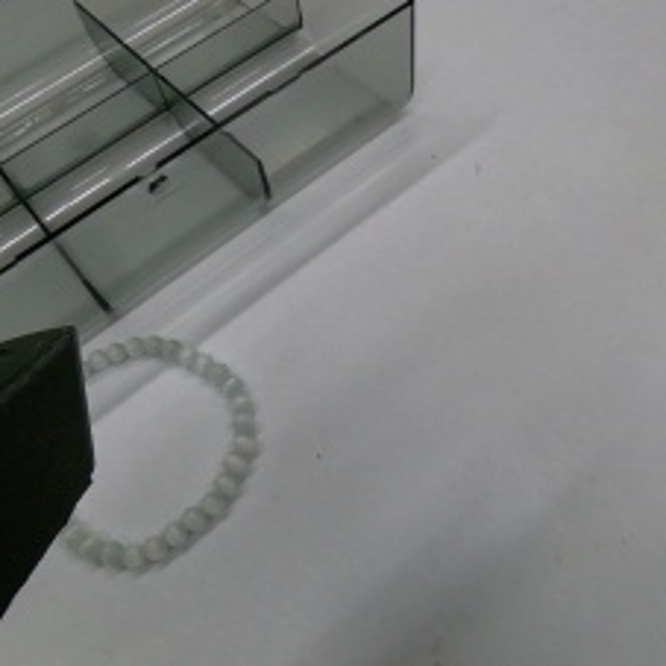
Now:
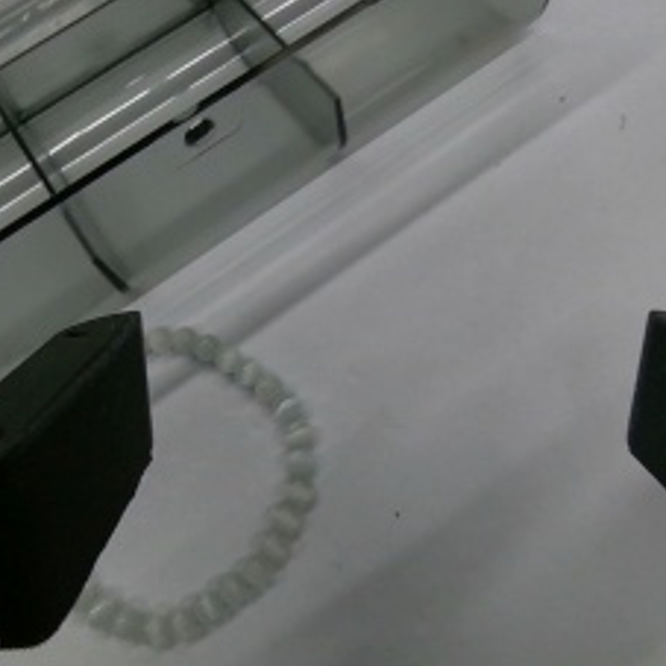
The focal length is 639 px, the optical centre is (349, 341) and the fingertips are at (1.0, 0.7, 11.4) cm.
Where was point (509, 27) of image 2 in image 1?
[391, 108]
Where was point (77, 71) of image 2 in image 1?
[67, 160]
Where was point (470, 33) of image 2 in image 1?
[363, 114]
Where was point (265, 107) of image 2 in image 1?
[208, 172]
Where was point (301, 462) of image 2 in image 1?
[245, 423]
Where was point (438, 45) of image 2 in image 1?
[340, 125]
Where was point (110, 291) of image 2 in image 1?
[96, 314]
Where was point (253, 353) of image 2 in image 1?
[208, 350]
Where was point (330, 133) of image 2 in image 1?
[257, 188]
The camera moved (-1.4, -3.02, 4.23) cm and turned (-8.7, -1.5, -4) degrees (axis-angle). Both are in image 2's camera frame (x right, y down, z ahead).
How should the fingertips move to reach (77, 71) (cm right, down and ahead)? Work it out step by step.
In image 1: (67, 160)
Lens distortion: small
Corrected for the turn = (67, 160) rotated by (8.7, 1.5, 4) degrees = (88, 32)
Parallax in y = 32 - 71 = -39 px
Pixels from centre = 32 - 341 = -309 px
Depth = (focal length * move down - pixels from centre * move ahead) / parallax = (639 * (-3.02) - (-309) * 4.23) / (-39) = (-1929.78 - (-1307.07)) / (-39) = -622.71 / (-39) = 16.0 cm
Right of the camera = (x - centre x) * depth / focal length = (77 - 349) * 16.0 / 639 = -6.8 cm
Down from the camera = (y - centre y) * depth / focal length = (71 - 341) * 16.0 / 639 = -6.8 cm
From the fingertips = (right, down, depth) - fingertips = (-6.8, -6.8, 16.0) - (1.0, 0.7, 11.4) = (-7.8, -7.5, 4.6) cm
Would the fingertips close on that exact spot? no
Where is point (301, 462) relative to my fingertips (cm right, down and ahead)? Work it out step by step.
In image 1: (245, 423)
Lens distortion: small
Corrected for the turn = (245, 423) rotated by (8.7, 1.5, 4) degrees = (261, 319)
Parallax in y = 319 - 462 = -143 px
Pixels from centre = 319 - 341 = -22 px
Depth = (focal length * move down - pixels from centre * move ahead) / parallax = (639 * (-3.02) - (-22) * 4.23) / (-143) = (-1929.78 - (-93.06)) / (-143) = -1836.72 / (-143) = 12.8 cm
Right of the camera = (x - centre x) * depth / focal length = (301 - 349) * 12.8 / 639 = -1.0 cm
Down from the camera = (y - centre y) * depth / focal length = (462 - 341) * 12.8 / 639 = 2.4 cm
From the fingertips = (right, down, depth) - fingertips = (-1.0, 2.4, 12.8) - (1.0, 0.7, 11.4) = (-2.0, 1.7, 1.4) cm
Would the fingertips close on that exact spot? no
